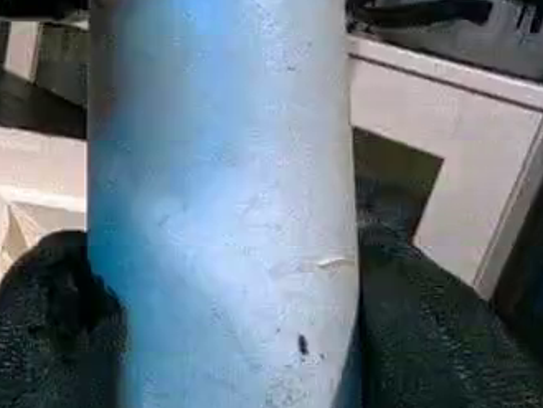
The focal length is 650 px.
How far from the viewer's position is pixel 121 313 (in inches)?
3.24

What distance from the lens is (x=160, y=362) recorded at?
0.264 ft

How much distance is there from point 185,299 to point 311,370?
0.72 inches

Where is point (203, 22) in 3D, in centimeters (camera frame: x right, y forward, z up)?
(-0.9, 8.3, 2.3)

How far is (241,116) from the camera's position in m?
0.084

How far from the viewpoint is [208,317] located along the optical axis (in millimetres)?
80

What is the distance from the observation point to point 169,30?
0.083 metres

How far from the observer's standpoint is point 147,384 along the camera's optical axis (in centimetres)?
8.1

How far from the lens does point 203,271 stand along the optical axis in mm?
81

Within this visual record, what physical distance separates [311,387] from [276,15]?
0.048 m

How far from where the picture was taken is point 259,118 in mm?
84

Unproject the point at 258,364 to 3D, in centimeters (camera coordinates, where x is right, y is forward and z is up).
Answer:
(-0.2, 8.0, -2.0)

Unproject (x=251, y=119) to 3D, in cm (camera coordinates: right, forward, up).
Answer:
(-0.3, 8.4, 1.1)

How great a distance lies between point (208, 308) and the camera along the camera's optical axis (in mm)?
80
